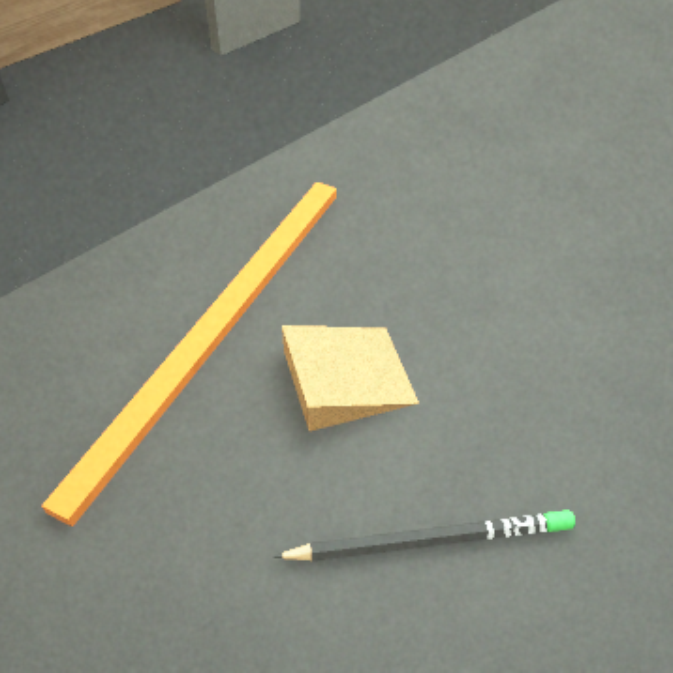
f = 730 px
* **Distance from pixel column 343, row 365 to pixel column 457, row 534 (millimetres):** 93
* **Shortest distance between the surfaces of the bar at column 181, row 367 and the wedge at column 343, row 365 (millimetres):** 31
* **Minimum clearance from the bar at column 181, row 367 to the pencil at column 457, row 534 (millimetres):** 80
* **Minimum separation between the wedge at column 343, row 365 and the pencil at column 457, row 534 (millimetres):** 54
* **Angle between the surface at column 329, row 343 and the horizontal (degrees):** 20
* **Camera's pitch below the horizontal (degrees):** 51
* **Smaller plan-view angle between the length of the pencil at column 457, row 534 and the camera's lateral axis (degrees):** 7
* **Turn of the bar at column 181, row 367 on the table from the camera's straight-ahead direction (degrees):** 27
